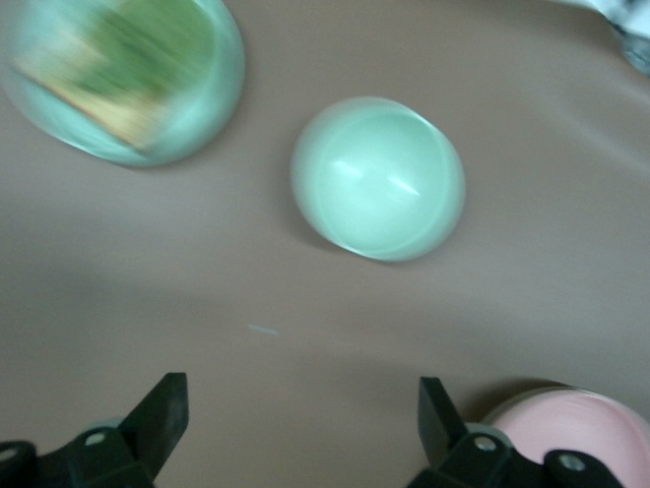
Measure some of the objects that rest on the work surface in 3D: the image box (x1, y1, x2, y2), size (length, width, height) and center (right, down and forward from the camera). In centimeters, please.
- mint green bowl: [291, 98, 465, 261], [16.5, 13.8, 3.8], [4.6, -6.1, 37.6] cm

